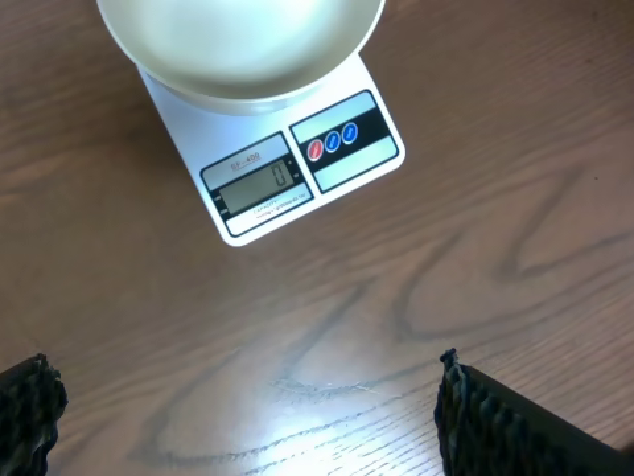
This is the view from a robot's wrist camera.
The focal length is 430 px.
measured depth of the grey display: 12.3 in
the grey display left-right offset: Right: 0.4 in
